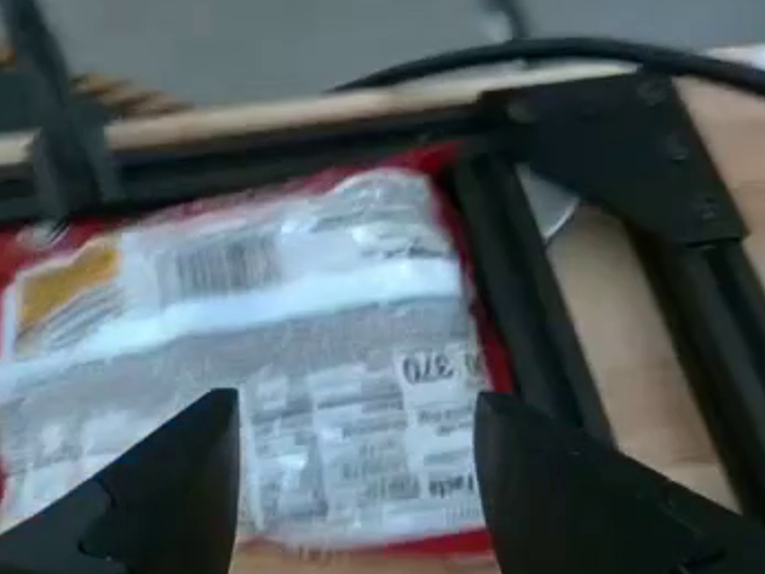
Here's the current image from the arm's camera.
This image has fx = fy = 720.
- Which of the red-and-silver packet @ <240, 371> or the dark frame rail @ <659, 273> would come nearer the other if slid rightward in the camera's view?
a. the dark frame rail
b. the red-and-silver packet
- b
- If you stood in front of the camera looking at it, would the red-and-silver packet @ <240, 371> be on your left?
a. no
b. yes
- a
- To crop the dark frame rail @ <659, 273> out of the photo while keeping the red-and-silver packet @ <240, 371>, which edge should you trim from: top or bottom?
a. bottom
b. top
- b
